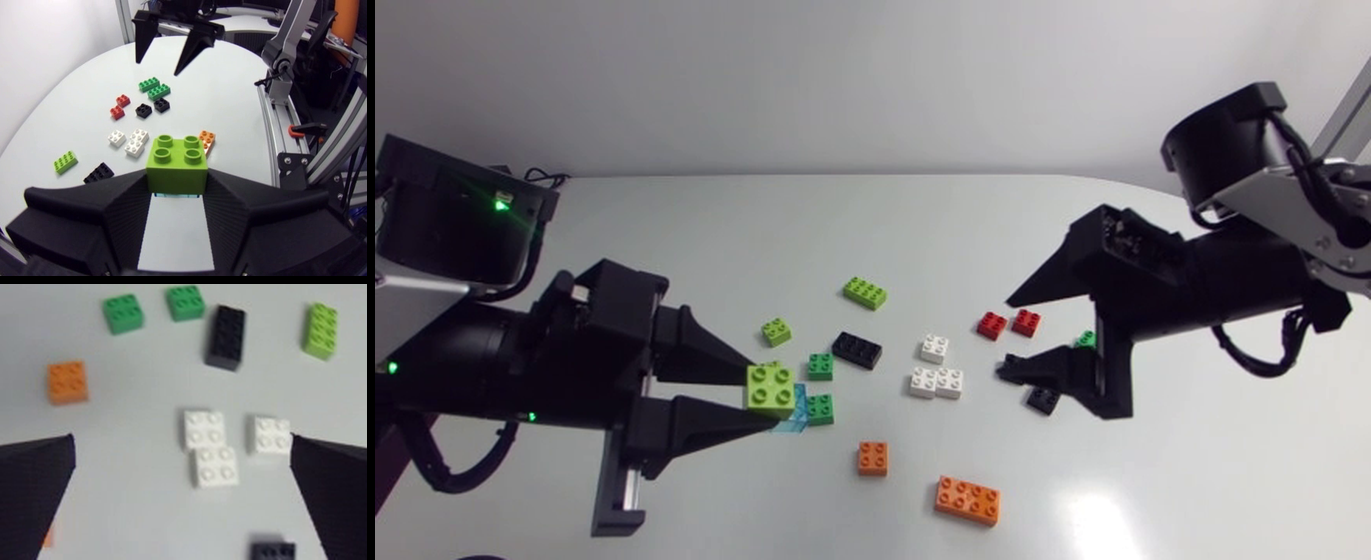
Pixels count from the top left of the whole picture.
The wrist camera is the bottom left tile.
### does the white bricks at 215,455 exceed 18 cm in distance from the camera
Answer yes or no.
Yes

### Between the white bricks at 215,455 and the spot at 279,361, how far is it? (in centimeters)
13.2 cm

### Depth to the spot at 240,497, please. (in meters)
0.298 m

